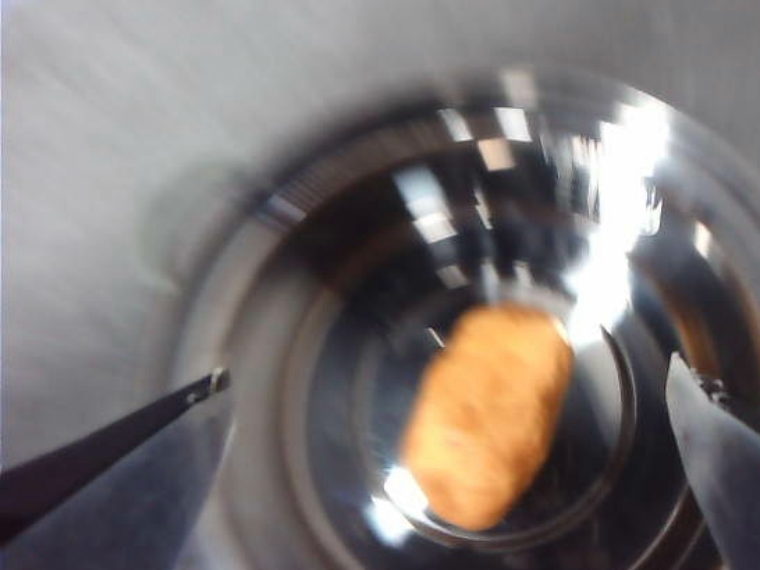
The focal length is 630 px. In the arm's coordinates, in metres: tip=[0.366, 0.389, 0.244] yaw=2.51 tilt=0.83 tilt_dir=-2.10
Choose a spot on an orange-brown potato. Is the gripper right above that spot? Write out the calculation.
Orange-brown potato: pixel (478, 435)
Where the gripper would land: (485, 465)
Error right in the picture ≈ -0.002 m
Error up in the picture ≈ 0.011 m
Picture right, in the arm's axes = (cos(yaw), sin(yaw)) = (cos(2.51), sin(2.51)) = (-0.807, 0.590)
Picture up, in the arm's axes = (-sin(yaw), cos(yaw)) = (-0.590, -0.807)
Move = error right × picture right + error up × picture up = -0.002 × (-0.807, 0.590) + 0.011 × (-0.590, -0.807) = (-0.005, -0.010) m
Target = tip + move = (0.366, 0.389) + (-0.005, -0.010) = (0.361, 0.379) m
Distance to move = √((-0.005)² + (-0.010)²) = 0.011 m
Lined up (within 0.02 m)? 0.011 < 0.02, so yes
